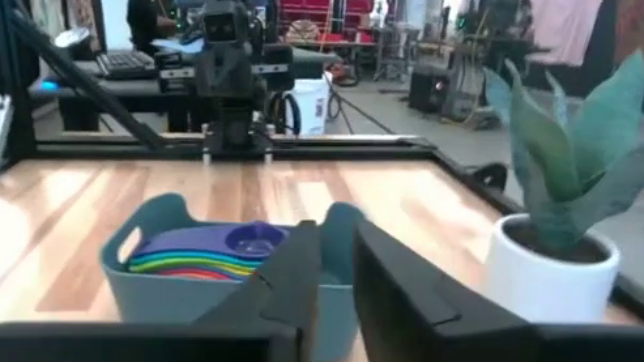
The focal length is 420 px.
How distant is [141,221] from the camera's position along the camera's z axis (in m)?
0.380

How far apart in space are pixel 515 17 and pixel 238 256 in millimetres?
4825

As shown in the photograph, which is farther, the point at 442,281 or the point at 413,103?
the point at 413,103

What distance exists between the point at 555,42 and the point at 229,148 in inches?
176.35

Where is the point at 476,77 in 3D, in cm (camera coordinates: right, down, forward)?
(160.7, -108.5, 452.5)

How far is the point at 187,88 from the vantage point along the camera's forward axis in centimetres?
59.0

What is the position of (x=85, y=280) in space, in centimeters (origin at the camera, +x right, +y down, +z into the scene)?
(-22.5, 9.5, 39.2)

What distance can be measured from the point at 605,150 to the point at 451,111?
4.500 metres

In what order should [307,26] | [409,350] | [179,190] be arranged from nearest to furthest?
[409,350]
[179,190]
[307,26]

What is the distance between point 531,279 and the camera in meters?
0.367

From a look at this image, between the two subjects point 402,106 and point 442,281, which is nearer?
point 442,281

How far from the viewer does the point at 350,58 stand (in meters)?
4.963

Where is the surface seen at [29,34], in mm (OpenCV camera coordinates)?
(-470, -235, 640)

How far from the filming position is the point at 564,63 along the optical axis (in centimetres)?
423.1

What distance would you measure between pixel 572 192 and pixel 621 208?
39mm

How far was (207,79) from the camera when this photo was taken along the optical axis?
0.553 metres

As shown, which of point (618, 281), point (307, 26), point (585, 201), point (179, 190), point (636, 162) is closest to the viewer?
point (636, 162)

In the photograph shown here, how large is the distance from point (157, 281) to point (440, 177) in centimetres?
56.5

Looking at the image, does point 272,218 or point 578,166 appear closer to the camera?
point 578,166

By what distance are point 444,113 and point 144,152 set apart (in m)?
4.346

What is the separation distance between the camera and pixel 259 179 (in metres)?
0.672

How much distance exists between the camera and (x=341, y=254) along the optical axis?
404 millimetres

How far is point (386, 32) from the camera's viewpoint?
4915 mm
